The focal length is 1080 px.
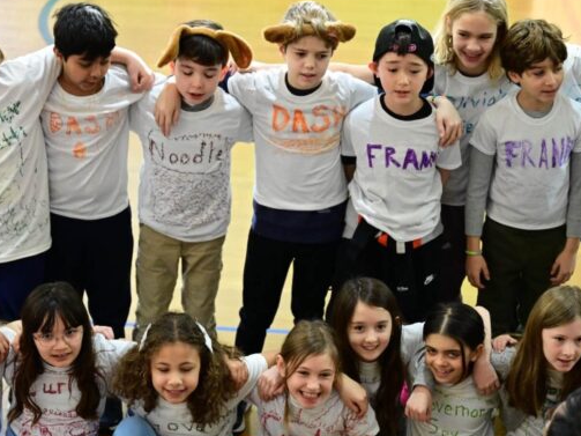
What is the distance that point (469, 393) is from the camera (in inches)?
133

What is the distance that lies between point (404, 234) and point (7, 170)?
1317 millimetres

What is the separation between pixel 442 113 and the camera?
3526 mm

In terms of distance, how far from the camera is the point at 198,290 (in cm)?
381

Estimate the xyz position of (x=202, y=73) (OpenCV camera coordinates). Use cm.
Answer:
(-28, -46, 345)

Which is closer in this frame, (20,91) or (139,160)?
(20,91)

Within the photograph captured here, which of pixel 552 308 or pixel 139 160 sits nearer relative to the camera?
pixel 552 308

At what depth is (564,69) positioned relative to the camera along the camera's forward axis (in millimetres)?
3717

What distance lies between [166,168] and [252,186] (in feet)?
5.57

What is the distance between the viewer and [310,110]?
3578 mm

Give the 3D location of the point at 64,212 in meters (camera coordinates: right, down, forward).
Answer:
(-0.77, -0.02, 3.65)

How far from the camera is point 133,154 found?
5498 millimetres

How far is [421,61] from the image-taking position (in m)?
3.46

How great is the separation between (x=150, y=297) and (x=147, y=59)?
3.01 metres

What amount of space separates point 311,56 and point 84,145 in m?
0.80

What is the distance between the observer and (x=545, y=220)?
3741 mm

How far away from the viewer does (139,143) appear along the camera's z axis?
564cm

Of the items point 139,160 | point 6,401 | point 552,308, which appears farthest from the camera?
point 139,160

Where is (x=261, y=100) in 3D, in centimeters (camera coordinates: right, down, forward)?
(-10, -39, 360)

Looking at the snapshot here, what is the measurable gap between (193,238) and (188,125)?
0.40 m

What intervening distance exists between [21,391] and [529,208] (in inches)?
70.1

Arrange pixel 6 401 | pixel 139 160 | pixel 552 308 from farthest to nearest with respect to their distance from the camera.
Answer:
pixel 139 160
pixel 6 401
pixel 552 308

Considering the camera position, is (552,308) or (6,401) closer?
(552,308)
